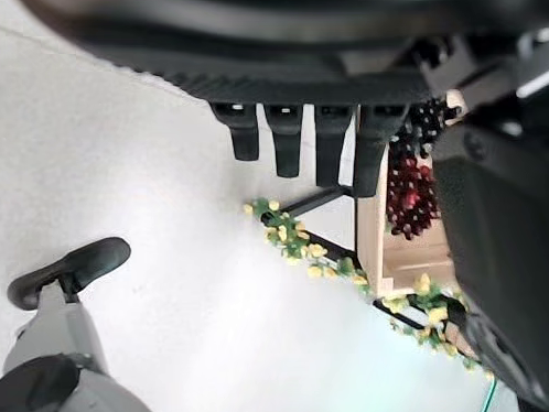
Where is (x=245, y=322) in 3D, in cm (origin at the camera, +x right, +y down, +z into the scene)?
(-7.6, 31.1, 90.3)

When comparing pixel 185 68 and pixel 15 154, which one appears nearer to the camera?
pixel 185 68

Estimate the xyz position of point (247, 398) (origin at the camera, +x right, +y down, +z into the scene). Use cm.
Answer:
(-7.7, 56.0, 98.4)

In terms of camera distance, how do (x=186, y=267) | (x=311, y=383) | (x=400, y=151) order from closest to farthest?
(x=400, y=151) → (x=186, y=267) → (x=311, y=383)

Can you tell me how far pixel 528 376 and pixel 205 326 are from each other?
82.8 cm

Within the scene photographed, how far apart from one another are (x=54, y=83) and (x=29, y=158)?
0.127 metres

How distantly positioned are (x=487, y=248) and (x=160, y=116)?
2.184 ft

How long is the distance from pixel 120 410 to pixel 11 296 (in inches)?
16.32

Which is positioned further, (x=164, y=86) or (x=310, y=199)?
(x=310, y=199)

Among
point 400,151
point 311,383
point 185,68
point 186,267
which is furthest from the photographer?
point 311,383

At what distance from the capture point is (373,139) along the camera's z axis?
0.139 m

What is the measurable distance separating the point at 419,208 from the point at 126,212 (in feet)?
1.772

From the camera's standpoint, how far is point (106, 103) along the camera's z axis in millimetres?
604

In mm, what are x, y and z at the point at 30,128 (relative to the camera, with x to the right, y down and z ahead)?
(-383, -123, 564)

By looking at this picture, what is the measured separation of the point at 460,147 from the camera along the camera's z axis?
0.203 feet

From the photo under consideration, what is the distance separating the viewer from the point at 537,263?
5.6cm

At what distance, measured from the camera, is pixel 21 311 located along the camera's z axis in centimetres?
61.5

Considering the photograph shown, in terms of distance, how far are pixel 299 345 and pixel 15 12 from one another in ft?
3.401

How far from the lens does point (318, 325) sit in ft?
3.696

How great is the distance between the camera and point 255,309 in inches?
35.96

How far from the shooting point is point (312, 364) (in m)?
1.158

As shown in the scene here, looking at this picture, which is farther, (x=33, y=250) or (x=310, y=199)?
(x=310, y=199)

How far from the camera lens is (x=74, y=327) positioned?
1.627ft
